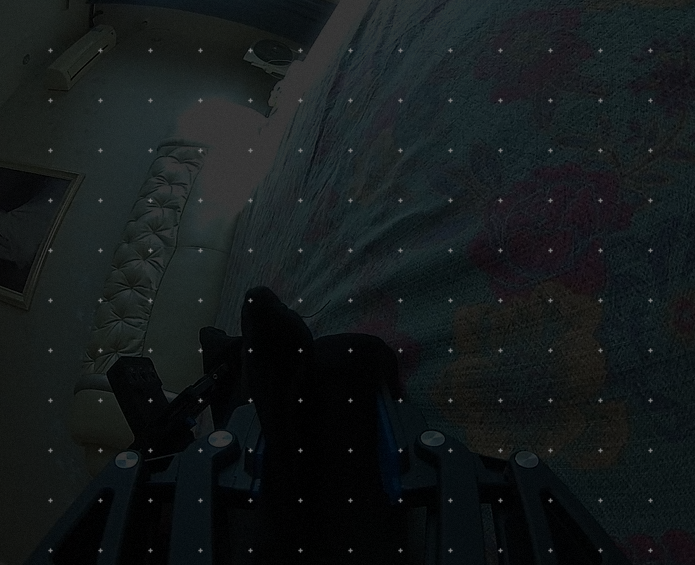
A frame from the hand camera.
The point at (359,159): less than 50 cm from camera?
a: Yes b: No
a
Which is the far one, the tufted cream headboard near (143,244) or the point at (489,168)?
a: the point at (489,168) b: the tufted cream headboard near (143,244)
b
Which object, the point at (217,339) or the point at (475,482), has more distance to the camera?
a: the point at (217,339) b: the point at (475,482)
a
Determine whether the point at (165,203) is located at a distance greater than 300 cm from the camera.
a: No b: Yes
a
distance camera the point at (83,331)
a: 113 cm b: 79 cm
a
